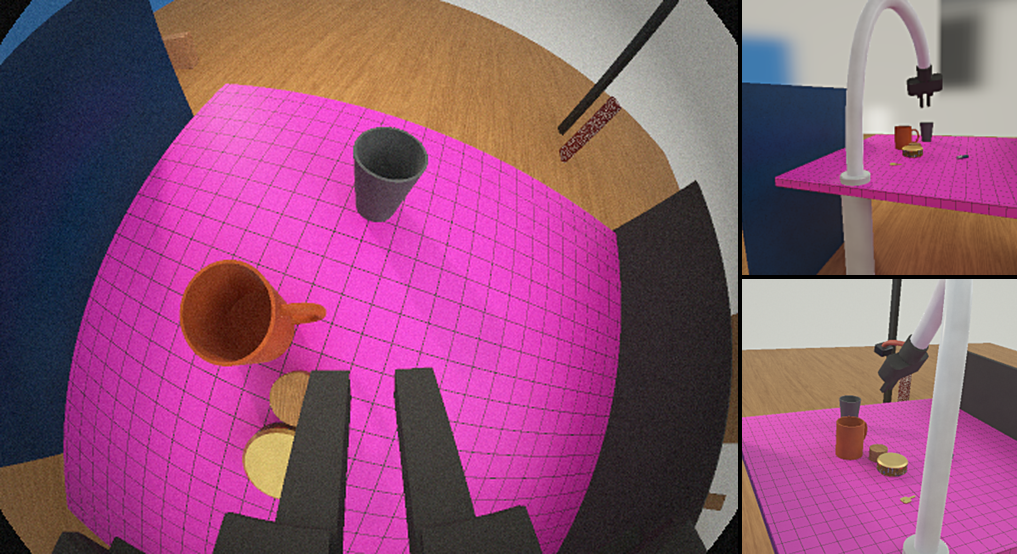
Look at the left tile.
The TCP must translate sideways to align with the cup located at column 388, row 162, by 0.023 m right.
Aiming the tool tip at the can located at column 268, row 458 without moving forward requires 0.098 m left and 0.168 m down.
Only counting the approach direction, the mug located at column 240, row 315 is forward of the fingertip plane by 0.169 m.
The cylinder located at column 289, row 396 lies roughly 0.173 m from the fingertips.
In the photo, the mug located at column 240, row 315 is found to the left of the gripper.
